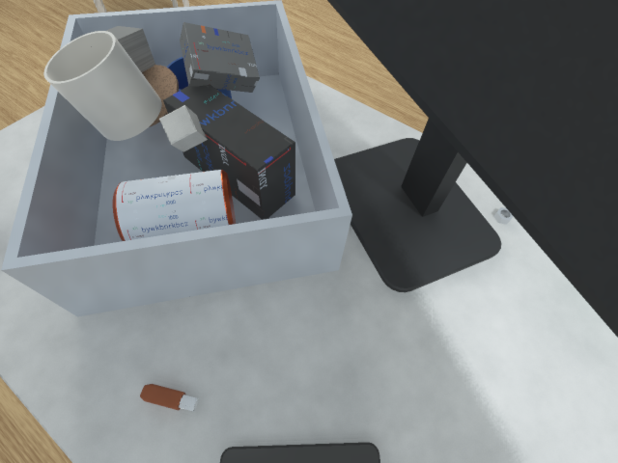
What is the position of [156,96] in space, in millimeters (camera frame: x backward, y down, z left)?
(-433, -165, 187)

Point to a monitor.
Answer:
[507,124]

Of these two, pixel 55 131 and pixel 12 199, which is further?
pixel 12 199

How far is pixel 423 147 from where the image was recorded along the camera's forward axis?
416 millimetres

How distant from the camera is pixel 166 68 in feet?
1.60

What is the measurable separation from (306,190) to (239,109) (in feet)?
0.45

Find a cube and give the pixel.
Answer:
[182, 128]

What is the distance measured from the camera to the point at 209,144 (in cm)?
42.2

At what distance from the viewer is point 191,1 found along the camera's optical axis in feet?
6.89

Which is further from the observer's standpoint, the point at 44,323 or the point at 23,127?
the point at 23,127

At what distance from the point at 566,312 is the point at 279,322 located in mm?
335

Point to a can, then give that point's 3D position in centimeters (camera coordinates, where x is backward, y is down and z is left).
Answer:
(173, 204), at (-34.4, -2.6, 13.2)

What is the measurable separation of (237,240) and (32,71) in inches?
79.91

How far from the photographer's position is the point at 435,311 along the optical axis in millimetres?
410

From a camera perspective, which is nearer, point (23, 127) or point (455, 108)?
point (455, 108)

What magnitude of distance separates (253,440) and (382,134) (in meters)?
0.45

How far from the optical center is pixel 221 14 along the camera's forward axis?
52.5cm

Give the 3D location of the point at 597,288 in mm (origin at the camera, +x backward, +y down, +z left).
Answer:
(-259, 42, -212)

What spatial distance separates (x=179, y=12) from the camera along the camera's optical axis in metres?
0.51

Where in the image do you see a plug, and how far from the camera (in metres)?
(168, 397), 0.342 metres

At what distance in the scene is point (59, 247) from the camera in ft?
1.18
